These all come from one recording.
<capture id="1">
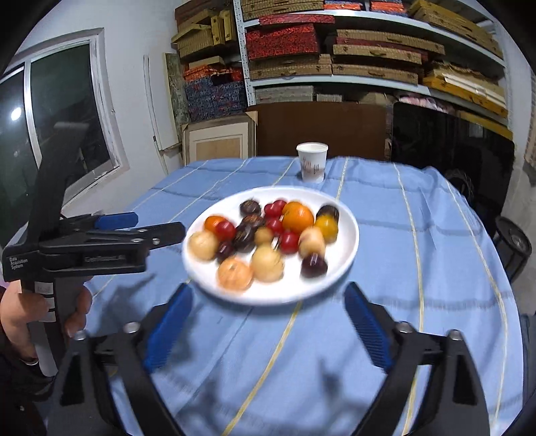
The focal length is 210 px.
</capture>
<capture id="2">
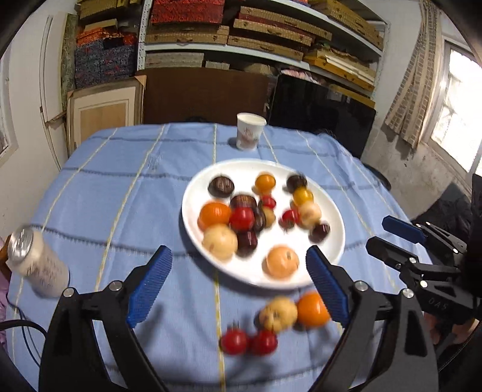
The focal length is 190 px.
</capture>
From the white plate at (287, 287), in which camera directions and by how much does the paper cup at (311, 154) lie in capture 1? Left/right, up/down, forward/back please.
Right 7.1 centimetres; up 23.7 centimetres; forward 18.2 centimetres

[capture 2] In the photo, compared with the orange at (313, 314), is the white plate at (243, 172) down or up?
Up

